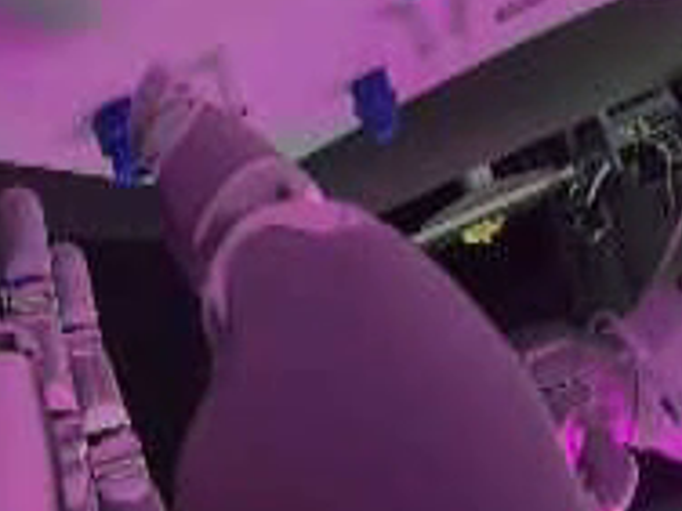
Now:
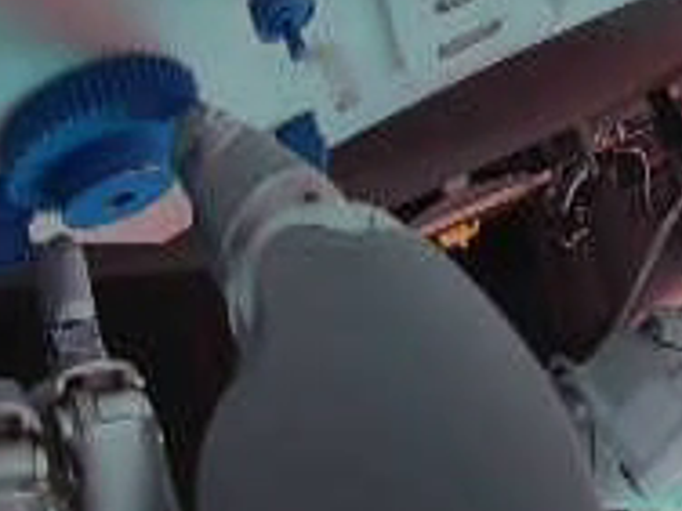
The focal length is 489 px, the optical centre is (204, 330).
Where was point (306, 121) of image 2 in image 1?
[378, 76]
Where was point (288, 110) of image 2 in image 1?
[364, 66]
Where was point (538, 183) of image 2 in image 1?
[562, 177]
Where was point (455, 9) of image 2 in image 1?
out of view
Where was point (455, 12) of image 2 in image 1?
out of view
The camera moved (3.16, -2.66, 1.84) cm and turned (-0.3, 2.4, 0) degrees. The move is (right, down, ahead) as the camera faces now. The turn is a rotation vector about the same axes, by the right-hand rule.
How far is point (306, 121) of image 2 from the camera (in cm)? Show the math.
Same point in image 1: (378, 76)
Lens distortion: too large to triangulate
Depth by eye ≈ 19.5 cm
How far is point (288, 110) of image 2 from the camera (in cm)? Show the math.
Same point in image 1: (364, 66)
Lens distortion: too large to triangulate
Depth by eye ≈ 19.0 cm
